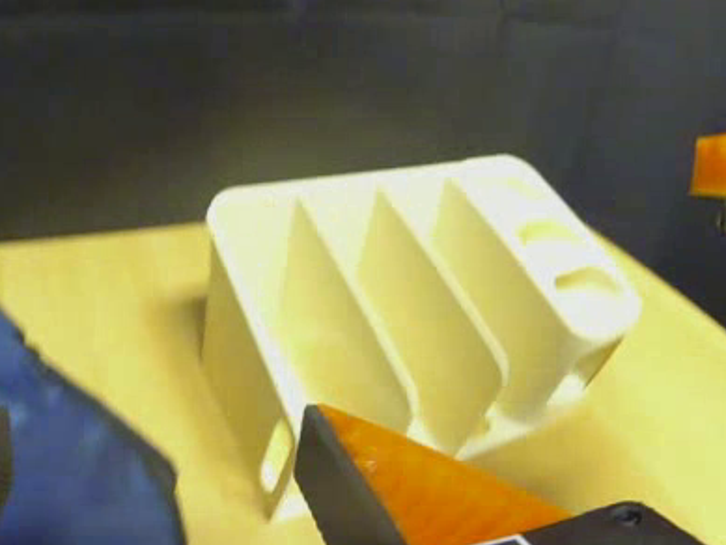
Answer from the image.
Q: Of the two, the point at (482, 8) and the point at (355, 435), which one is farther back?
A: The point at (482, 8) is the farther one.
Q: What distance separates the point at (439, 392) from the camera?
A: It's roughly 0.542m from the lens.
Q: Is the distance from the camera to the point at (150, 269) greater than the distance to the bookshelf at pixel (418, 284)? (Y/N)
A: Y
Q: Does the camera see the point at (327, 475) at a greater distance than the point at (181, 376)? (Y/N)
A: N
Q: What's the range from the camera to the point at (441, 331)?
A: Maybe 0.527m.
Q: what is distance between the point at (482, 8) and the bookshelf at pixel (418, 284)
A: Around 0.425m.
